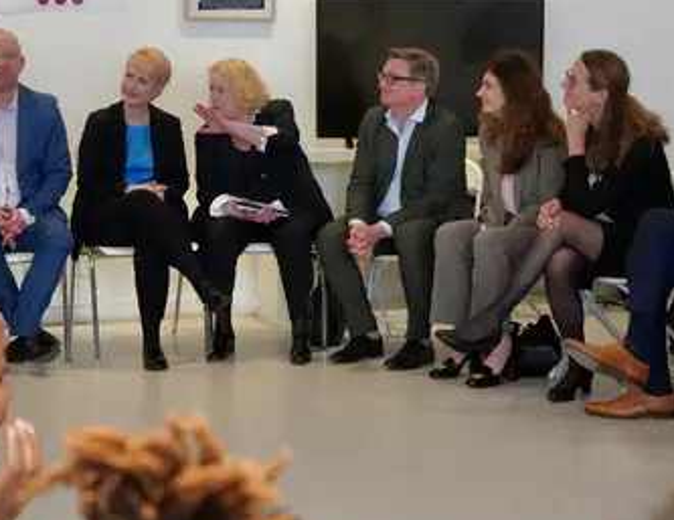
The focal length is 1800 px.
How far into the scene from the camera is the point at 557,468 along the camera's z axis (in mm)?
5662

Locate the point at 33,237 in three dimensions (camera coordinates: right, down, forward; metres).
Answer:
(-1.26, -0.09, 7.48)

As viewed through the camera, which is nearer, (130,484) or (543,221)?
(130,484)

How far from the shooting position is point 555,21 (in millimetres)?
8837

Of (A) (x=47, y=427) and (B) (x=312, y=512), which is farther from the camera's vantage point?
(A) (x=47, y=427)

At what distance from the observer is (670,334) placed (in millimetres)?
7059

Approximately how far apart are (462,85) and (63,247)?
2183 mm

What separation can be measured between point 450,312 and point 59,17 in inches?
94.9

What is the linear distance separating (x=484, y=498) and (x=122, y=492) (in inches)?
156

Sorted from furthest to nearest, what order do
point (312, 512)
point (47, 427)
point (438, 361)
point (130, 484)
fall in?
1. point (438, 361)
2. point (47, 427)
3. point (312, 512)
4. point (130, 484)

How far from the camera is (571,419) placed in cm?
634

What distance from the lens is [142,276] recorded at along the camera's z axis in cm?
745

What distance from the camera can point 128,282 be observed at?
851 centimetres

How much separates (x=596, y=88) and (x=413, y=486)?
2031 millimetres

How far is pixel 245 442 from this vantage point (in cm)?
596

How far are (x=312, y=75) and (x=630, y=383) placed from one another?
2.79 metres

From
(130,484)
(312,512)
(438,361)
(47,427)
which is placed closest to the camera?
(130,484)

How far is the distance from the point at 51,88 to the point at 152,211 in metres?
1.18

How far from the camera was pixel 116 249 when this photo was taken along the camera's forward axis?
7555 mm

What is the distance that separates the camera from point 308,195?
25.1 ft

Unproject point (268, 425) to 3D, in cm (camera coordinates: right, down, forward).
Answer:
(-24, 58, 623)

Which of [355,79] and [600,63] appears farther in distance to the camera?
[355,79]

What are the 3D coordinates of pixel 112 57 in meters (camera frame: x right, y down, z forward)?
(-1.04, -0.94, 8.38)
